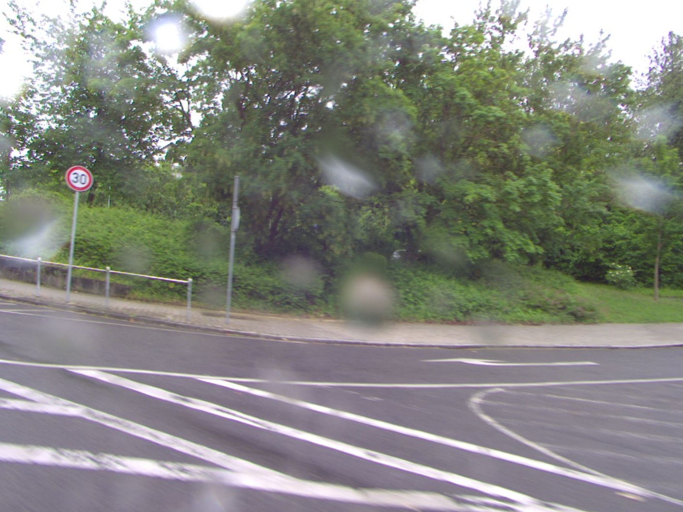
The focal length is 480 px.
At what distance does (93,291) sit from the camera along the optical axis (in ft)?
47.2

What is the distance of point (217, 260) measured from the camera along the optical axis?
52.7 feet

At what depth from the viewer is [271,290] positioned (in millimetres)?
15367

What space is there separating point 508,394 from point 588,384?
2510mm

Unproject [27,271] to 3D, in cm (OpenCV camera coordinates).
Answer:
(-1000, 49, 1484)

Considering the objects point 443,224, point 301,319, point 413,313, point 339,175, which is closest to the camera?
point 301,319

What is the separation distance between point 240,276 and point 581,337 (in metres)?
12.0

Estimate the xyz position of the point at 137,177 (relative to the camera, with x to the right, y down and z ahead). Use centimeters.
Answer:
(-1000, -367, 2322)

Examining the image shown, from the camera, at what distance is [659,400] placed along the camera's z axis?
831 cm

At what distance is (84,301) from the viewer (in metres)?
12.7

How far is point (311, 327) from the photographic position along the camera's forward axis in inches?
530

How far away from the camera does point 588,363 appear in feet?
38.2

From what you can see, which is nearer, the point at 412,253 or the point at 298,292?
the point at 298,292

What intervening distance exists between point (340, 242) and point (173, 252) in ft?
17.8

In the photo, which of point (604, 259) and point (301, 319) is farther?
point (604, 259)

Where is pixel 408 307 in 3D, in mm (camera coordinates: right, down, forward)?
(2541, 1910, 18443)

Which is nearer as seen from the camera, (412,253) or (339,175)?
(339,175)

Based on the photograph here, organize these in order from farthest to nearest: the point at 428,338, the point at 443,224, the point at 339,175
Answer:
the point at 443,224
the point at 339,175
the point at 428,338

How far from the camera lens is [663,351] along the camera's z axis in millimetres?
15149

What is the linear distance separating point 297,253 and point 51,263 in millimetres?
7989

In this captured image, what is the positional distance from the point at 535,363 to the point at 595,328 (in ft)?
36.4

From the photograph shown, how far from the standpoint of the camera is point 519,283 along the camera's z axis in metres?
23.2

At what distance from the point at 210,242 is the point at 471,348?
9405 millimetres
